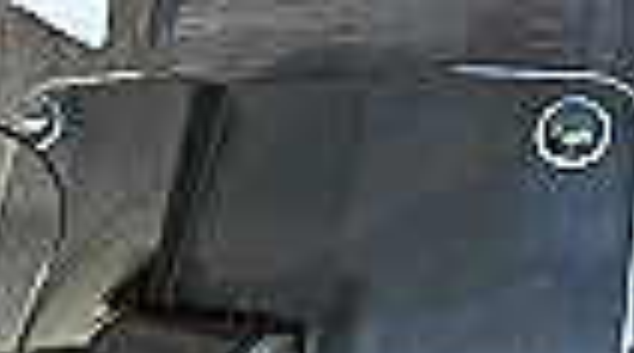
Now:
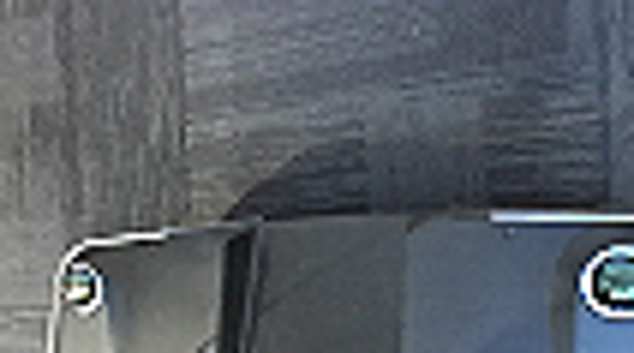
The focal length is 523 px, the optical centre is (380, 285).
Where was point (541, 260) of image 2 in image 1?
[500, 113]
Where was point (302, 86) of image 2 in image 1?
out of view
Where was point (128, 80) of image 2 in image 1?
out of view
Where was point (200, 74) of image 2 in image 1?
out of view
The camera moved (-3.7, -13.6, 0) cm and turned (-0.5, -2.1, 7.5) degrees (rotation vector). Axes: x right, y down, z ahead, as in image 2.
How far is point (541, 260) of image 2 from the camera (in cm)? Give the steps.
Same point in image 1: (500, 113)
Lens distortion: small
Without the rotation = (500, 113) rotated by (0.5, 2.1, -7.5) degrees = (497, 91)
Parallax in y = 91 - 260 = -169 px
Pixels from centre = 91 - 285 = -194 px
Depth = (focal length × move down - pixels from centre × move ahead) / parallax = (523 × (-13.6) - (-194) × 0) / (-169) = (-7112.8 - 0) / (-169) = -7112.8 / (-169) = 42.1 cm
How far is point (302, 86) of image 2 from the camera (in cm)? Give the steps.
Same point in image 1: out of view, so can't triangulate
Depth ≈ 79.3 cm
